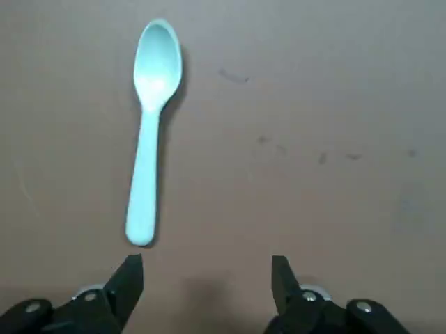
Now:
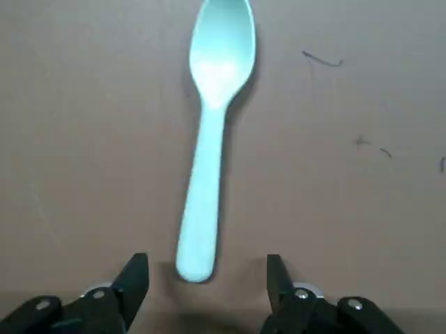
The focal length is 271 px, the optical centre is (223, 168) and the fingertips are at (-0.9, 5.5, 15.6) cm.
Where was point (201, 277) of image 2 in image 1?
[144, 242]
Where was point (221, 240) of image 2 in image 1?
[160, 214]
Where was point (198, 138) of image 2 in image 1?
[138, 135]
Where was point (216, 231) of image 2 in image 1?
[155, 206]
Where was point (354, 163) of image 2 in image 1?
[257, 156]
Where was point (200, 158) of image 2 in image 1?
[141, 151]
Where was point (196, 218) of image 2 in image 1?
[139, 196]
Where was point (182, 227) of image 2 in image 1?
[129, 203]
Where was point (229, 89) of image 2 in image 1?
[161, 98]
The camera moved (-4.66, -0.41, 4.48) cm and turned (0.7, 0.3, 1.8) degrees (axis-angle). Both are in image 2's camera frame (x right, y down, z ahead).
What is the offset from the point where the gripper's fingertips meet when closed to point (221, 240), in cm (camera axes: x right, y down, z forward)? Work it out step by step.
Same point in image 1: (160, 214)
Lens distortion: small
Without the rotation = (160, 214) rotated by (-0.7, -0.3, -1.8) degrees = (160, 219)
Parallax in x = 160 - 221 = -61 px
Pixels from centre = 160 - 223 = -63 px
Depth = (focal length * move right - pixels from centre * move ahead) / parallax = (271 * (-4.66) - (-63) * 4.48) / (-61) = (-1262.86 - (-282.24)) / (-61) = -980.62 / (-61) = 16.1 cm
Right of the camera = (x - centre x) * depth / focal length = (221 - 223) * 16.1 / 271 = -0.1 cm
Down from the camera = (y - centre y) * depth / focal length = (240 - 168) * 16.1 / 271 = 4.3 cm
From the fingertips = (right, down, depth) - fingertips = (-0.1, 4.3, 16.1) - (-0.9, 5.5, 15.6) = (0.8, -1.2, 0.5) cm
Is that point where the fingertips would close? maybe
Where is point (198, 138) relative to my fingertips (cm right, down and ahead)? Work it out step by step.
Same point in image 1: (138, 135)
Lens distortion: small
Without the rotation = (138, 135) rotated by (-0.7, -0.3, -1.8) degrees = (136, 141)
Parallax in x = 136 - 198 = -62 px
Pixels from centre = 136 - 223 = -87 px
Depth = (focal length * move right - pixels from centre * move ahead) / parallax = (271 * (-4.66) - (-87) * 4.48) / (-62) = (-1262.86 - (-389.76)) / (-62) = -873.1 / (-62) = 14.1 cm
Right of the camera = (x - centre x) * depth / focal length = (198 - 223) * 14.1 / 271 = -1.3 cm
Down from the camera = (y - centre y) * depth / focal length = (138 - 168) * 14.1 / 271 = -1.6 cm
From the fingertips = (right, down, depth) - fingertips = (-1.3, -1.6, 14.1) - (-0.9, 5.5, 15.6) = (-0.4, -7.1, -1.5) cm
Is that point where the fingertips would close? no
